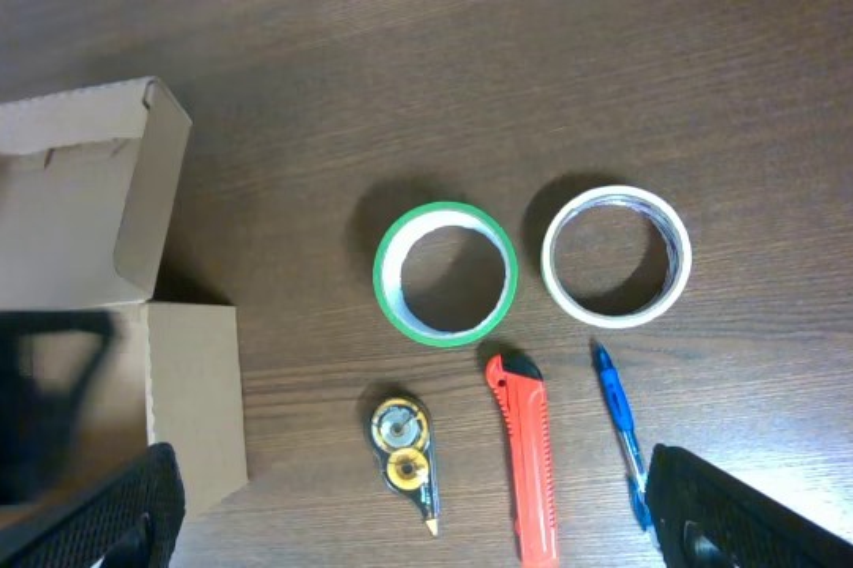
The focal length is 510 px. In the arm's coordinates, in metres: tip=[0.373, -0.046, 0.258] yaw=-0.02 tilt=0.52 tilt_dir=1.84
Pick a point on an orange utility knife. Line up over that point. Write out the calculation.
Orange utility knife: at (512, 373)
Where the gripper would land: (482, 358)
Gap right in the image ~ 0.020 m
Gap up in the image ~ -0.008 m
Image right, in the arm's axes = (cos(yaw), sin(yaw)) = (cos(-0.02), sin(-0.02)) = (1.000, -0.020)
Image up, in the arm's axes = (-sin(yaw), cos(yaw)) = (0.020, 1.000)
Move = gap right * image right + gap up * image up = 0.020 * (1.000, -0.020) + (-0.008) * (0.020, 1.000) = (0.020, -0.008) m
Goal = tip + move = (0.373, -0.046) + (0.020, -0.008) = (0.393, -0.054) m
Length of the move = sqrt(0.020**2 + (-0.008)**2) = 0.022 m
Lined up to begin with (within 0.02 m)? 0.022 >= 0.02, so no
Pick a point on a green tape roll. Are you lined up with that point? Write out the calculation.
Green tape roll: at (446, 213)
Where the gripper would land: (482, 358)
Gap right in the image ~ -0.021 m
Gap up in the image ~ 0.094 m
Image right, in the arm's axes = (cos(yaw), sin(yaw)) = (cos(-0.02), sin(-0.02)) = (1.000, -0.020)
Image up, in the arm's axes = (-sin(yaw), cos(yaw)) = (0.020, 1.000)
Move = gap right * image right + gap up * image up = -0.021 * (1.000, -0.020) + 0.094 * (0.020, 1.000) = (-0.019, 0.094) m
Goal = tip + move = (0.373, -0.046) + (-0.019, 0.094) = (0.354, 0.048) m
Length of the move = sqrt((-0.019)**2 + 0.094**2) = 0.096 m
Lined up (within 0.02 m)? 0.096 >= 0.02, so no
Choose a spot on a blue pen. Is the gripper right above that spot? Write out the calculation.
Blue pen: at (615, 395)
Where the gripper would land: (482, 358)
Gap right in the image ~ 0.086 m
Gap up in the image ~ -0.021 m
Image right, in the arm's axes = (cos(yaw), sin(yaw)) = (cos(-0.02), sin(-0.02)) = (1.000, -0.020)
Image up, in the arm's axes = (-sin(yaw), cos(yaw)) = (0.020, 1.000)
Move = gap right * image right + gap up * image up = 0.086 * (1.000, -0.020) + (-0.021) * (0.020, 1.000) = (0.086, -0.023) m
Goal = tip + move = (0.373, -0.046) + (0.086, -0.023) = (0.459, -0.069) m
Length of the move = sqrt(0.086**2 + (-0.023)**2) = 0.089 m
Lined up (within 0.02 m)? 0.089 >= 0.02, so no
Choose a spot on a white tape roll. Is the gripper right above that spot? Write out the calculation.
White tape roll: at (624, 196)
Where the gripper would land: (482, 358)
Gap right in the image ~ 0.092 m
Gap up in the image ~ 0.108 m
Image right, in the arm's axes = (cos(yaw), sin(yaw)) = (cos(-0.02), sin(-0.02)) = (1.000, -0.020)
Image up, in the arm's axes = (-sin(yaw), cos(yaw)) = (0.020, 1.000)
Move = gap right * image right + gap up * image up = 0.092 * (1.000, -0.020) + 0.108 * (0.020, 1.000) = (0.094, 0.106) m
Goal = tip + move = (0.373, -0.046) + (0.094, 0.106) = (0.467, 0.060) m
Length of the move = sqrt(0.094**2 + 0.106**2) = 0.142 m
Lined up (within 0.02 m)? 0.142 >= 0.02, so no
